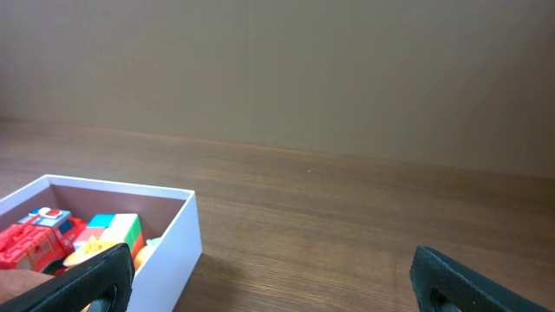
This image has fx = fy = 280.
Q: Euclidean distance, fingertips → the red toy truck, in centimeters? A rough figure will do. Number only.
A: 29
